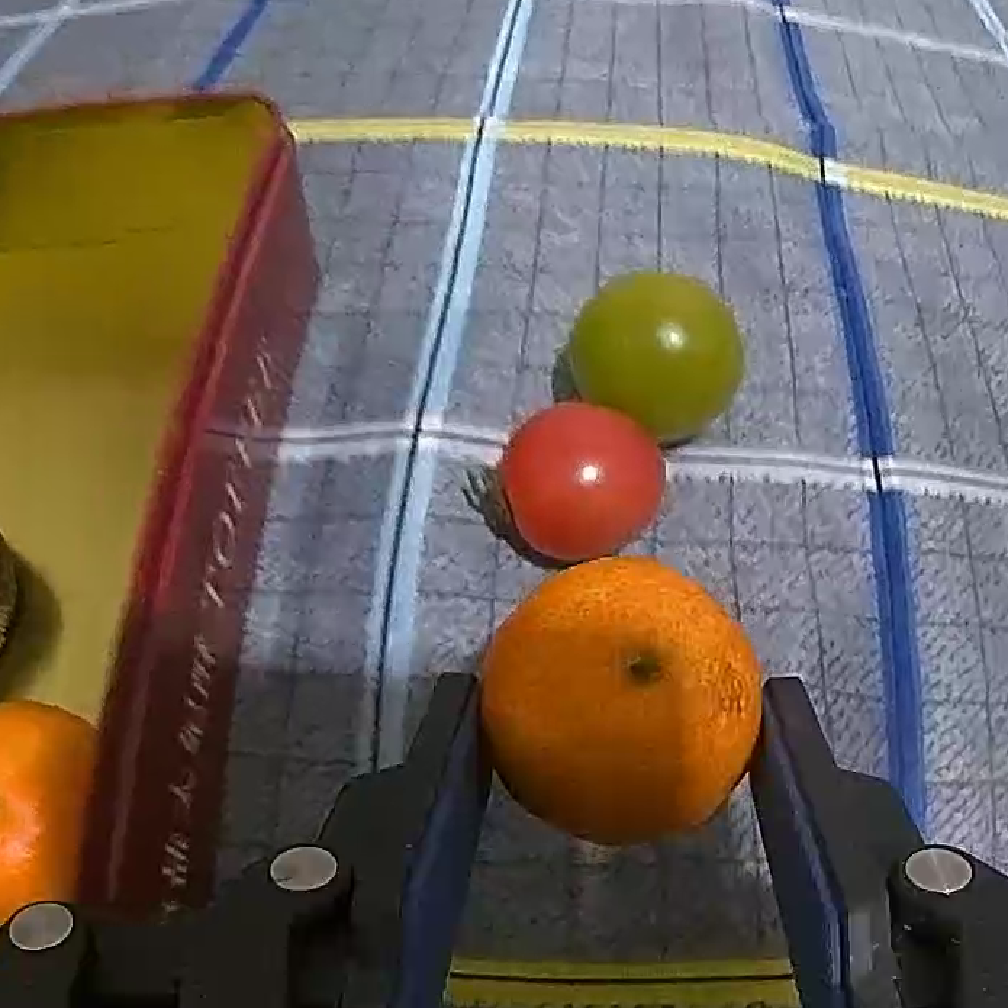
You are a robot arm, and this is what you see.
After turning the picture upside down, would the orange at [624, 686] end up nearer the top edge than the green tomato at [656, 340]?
Yes
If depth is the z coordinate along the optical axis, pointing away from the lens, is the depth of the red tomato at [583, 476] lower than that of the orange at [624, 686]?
No
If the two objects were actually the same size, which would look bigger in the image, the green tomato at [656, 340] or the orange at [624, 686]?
The orange
